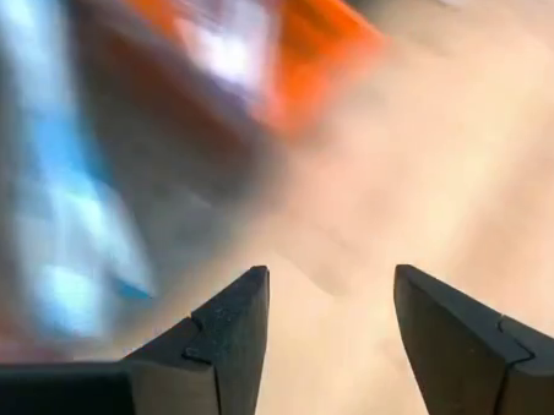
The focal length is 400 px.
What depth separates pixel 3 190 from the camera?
225 millimetres

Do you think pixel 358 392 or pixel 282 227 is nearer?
pixel 358 392

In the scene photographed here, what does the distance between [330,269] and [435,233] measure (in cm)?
7.6

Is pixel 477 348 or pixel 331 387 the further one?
pixel 331 387

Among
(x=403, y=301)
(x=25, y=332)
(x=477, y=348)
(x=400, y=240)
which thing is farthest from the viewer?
(x=400, y=240)

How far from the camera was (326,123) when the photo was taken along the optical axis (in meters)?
0.270

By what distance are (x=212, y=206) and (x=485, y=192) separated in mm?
186

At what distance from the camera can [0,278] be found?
0.687 feet

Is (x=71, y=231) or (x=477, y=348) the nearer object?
(x=477, y=348)

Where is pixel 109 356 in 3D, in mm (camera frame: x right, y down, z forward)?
(-85, 76, 204)

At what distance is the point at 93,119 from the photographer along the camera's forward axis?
247mm

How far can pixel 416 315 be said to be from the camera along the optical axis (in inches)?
3.49

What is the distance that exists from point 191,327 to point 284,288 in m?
0.161

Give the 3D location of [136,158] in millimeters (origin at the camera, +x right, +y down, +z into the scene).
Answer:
(-85, -30, 244)

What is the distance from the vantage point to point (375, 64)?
294mm

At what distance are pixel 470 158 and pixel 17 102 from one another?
297mm

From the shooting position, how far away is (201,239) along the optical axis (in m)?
0.232

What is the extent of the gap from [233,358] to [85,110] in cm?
22.6

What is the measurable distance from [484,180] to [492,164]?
15 millimetres

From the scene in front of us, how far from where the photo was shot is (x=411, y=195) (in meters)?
0.260

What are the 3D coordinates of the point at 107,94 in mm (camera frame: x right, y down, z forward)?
(-107, -71, 254)

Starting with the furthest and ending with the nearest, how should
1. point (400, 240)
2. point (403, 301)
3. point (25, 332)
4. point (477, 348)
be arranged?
point (400, 240) → point (25, 332) → point (403, 301) → point (477, 348)

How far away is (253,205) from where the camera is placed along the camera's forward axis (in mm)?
243
